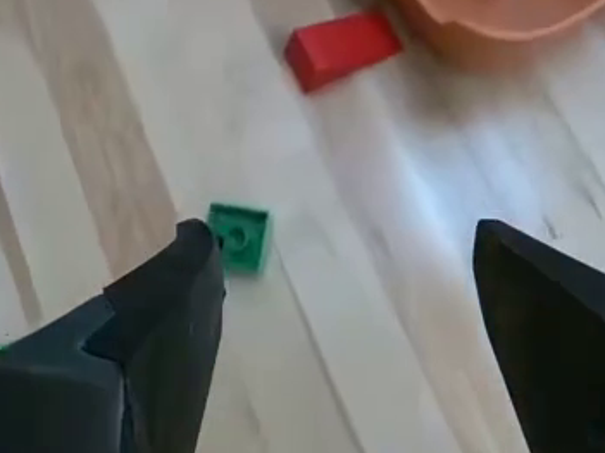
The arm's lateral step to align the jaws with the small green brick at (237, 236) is 4.0 cm left.
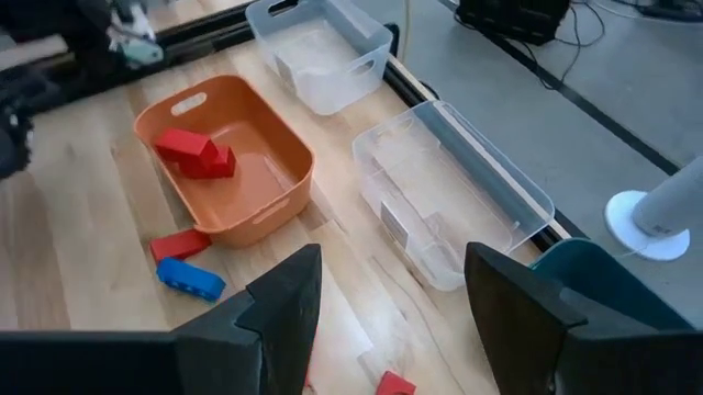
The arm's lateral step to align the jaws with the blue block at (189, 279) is 18.3 cm left.
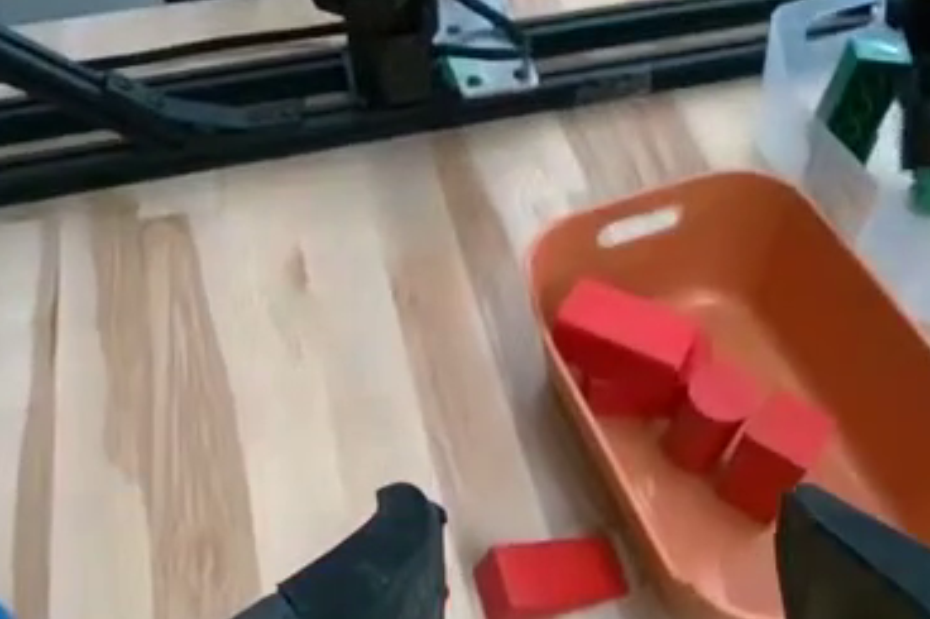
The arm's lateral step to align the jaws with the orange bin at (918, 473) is 16.7 cm right.
